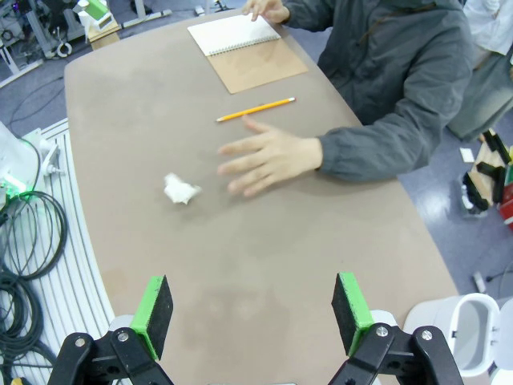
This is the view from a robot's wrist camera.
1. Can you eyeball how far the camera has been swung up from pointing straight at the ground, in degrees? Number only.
24
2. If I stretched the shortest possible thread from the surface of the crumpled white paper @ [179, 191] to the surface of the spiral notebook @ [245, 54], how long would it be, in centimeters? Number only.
22.8
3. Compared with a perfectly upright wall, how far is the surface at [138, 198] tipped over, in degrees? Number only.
90
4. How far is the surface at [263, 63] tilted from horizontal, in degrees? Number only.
0
